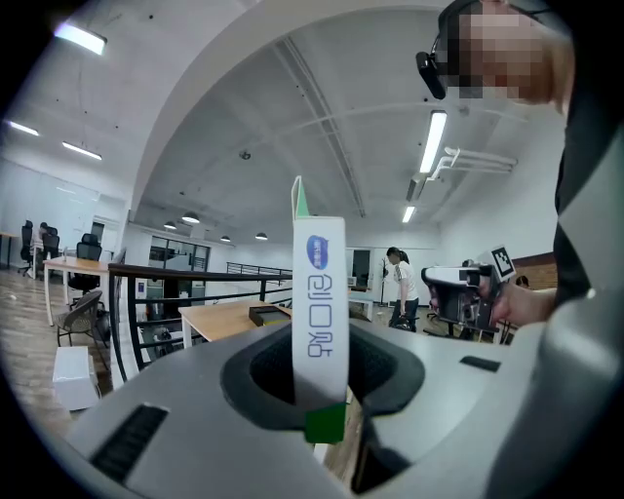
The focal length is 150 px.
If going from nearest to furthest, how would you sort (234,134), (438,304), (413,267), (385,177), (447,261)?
1. (438,304)
2. (234,134)
3. (385,177)
4. (447,261)
5. (413,267)

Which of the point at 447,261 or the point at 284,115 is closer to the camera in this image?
the point at 284,115

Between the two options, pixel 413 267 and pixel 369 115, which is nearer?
pixel 369 115

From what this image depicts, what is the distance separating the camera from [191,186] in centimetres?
374.4

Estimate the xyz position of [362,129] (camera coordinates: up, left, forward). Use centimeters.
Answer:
(198.6, -79.0, 198.9)

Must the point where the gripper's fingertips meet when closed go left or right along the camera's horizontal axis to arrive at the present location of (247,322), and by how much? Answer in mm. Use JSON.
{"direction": "left", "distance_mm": 472}

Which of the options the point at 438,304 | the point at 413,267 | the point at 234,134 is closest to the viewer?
the point at 438,304

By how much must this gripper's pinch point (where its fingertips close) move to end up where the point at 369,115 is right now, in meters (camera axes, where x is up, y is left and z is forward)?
(2.081, -0.820, 1.601)

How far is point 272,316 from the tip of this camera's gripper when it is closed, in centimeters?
93.8

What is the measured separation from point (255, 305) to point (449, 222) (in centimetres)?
546.1

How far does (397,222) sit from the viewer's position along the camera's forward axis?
5.15 metres

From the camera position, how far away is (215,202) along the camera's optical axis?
488.6 centimetres

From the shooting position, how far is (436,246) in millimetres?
4407

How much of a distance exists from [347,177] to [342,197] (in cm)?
119.2

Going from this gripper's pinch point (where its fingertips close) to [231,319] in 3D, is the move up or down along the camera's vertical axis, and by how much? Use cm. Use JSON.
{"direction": "down", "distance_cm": 44.7}

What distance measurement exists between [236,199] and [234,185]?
89.5cm

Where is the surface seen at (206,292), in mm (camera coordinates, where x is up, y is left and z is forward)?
(-2660, 6468, 7458)

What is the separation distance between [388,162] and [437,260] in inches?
155.54

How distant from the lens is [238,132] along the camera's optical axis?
217.9 centimetres

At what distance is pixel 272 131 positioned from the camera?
2246mm

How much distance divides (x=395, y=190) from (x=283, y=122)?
3.21 metres

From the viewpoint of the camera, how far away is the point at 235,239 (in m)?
7.02

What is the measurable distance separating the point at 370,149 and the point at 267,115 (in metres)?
1.94

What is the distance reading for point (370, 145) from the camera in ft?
7.58

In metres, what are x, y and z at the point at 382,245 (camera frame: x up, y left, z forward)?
(0.128, -2.584, 5.299)

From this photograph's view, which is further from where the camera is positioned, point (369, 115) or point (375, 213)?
point (375, 213)

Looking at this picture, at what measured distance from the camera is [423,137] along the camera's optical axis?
70.80 inches
